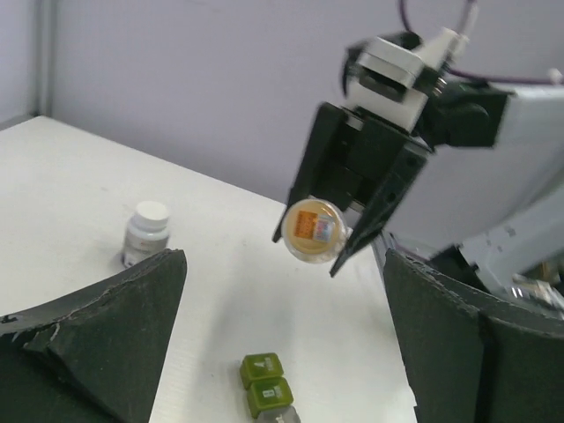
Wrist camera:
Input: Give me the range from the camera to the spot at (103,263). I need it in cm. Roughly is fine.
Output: Estimated at 42 cm.
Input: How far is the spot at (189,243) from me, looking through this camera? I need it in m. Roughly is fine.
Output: It's about 0.51 m away.
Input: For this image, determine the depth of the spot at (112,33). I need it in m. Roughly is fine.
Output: Close to 0.62 m.
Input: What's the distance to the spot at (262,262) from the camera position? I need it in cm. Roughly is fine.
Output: 54 cm.
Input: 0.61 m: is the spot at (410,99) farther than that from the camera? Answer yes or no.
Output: no
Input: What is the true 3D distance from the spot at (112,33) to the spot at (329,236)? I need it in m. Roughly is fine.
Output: About 0.63 m.
